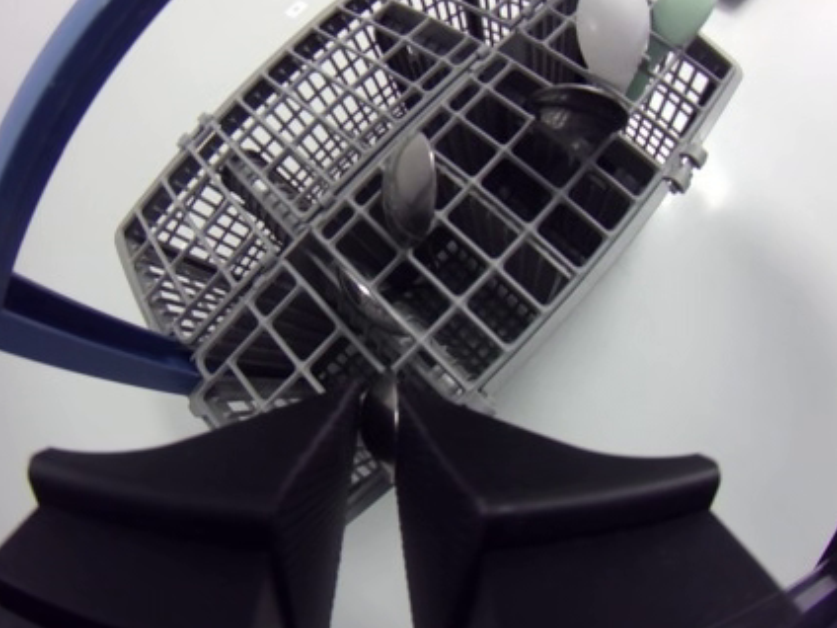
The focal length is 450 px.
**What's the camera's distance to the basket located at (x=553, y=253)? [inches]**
4.5

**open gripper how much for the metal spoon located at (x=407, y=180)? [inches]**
0.5

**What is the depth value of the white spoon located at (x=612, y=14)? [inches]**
3.9

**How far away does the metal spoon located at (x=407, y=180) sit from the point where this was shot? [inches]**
4.3

